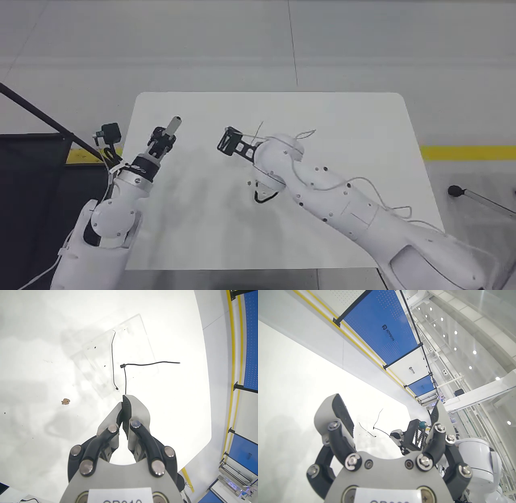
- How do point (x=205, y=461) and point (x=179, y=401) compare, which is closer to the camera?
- Point (x=179, y=401)
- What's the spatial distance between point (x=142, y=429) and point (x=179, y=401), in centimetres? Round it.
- 27 centimeters
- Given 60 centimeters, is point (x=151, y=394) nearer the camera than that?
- Yes
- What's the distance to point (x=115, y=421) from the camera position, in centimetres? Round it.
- 9 centimeters
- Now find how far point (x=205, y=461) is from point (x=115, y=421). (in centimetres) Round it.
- 336 centimeters
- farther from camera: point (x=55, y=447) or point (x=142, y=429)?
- Point (x=55, y=447)
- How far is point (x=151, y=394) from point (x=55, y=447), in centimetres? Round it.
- 24 centimeters
